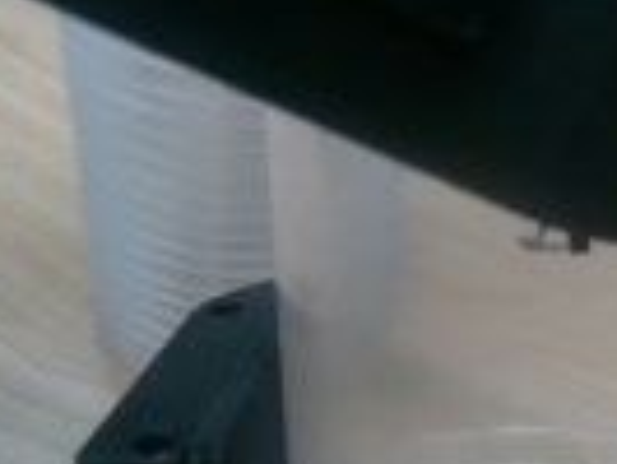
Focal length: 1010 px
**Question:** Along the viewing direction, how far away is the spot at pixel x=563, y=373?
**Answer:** 3.0 in

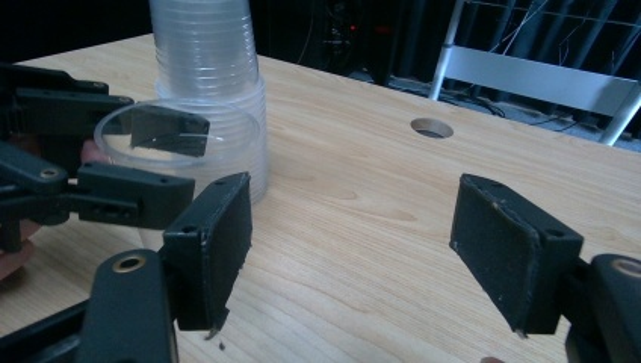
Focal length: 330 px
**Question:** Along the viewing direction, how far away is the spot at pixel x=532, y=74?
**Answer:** 55.7 in

